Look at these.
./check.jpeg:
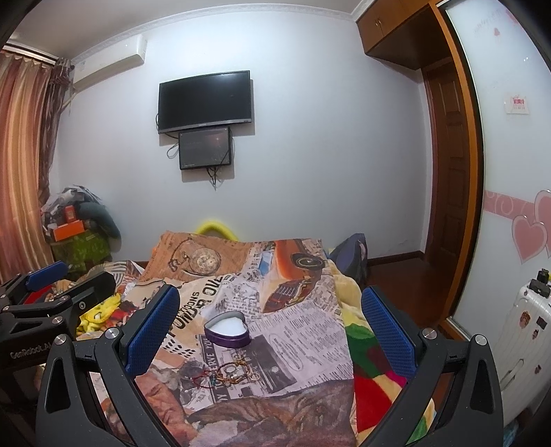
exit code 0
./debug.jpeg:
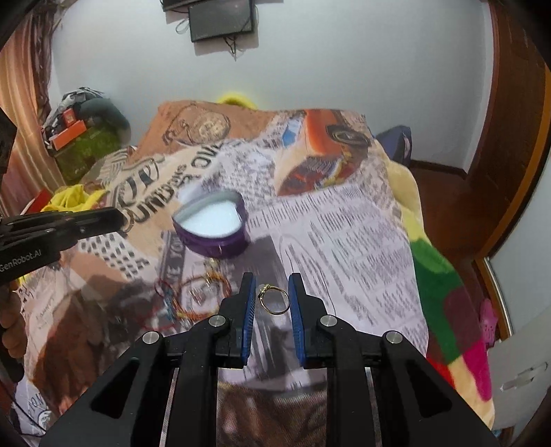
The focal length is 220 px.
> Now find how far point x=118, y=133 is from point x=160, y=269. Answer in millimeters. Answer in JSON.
{"estimate_mm": 1821}
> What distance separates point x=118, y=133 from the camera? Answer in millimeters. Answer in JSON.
{"estimate_mm": 1340}
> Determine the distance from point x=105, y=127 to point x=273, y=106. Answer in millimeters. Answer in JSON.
{"estimate_mm": 1313}
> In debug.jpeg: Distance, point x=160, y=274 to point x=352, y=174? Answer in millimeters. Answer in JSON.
{"estimate_mm": 359}
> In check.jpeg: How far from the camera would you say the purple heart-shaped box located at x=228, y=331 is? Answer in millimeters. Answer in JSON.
{"estimate_mm": 425}
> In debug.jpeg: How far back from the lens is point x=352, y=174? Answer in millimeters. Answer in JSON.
{"estimate_mm": 387}
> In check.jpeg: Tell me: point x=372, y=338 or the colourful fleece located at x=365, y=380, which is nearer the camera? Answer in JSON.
{"estimate": "colourful fleece located at x=365, y=380"}
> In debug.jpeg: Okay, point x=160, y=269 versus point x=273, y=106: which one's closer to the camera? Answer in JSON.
{"estimate": "point x=160, y=269"}
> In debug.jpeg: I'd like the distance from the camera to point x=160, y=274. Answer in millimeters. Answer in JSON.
{"estimate_mm": 217}
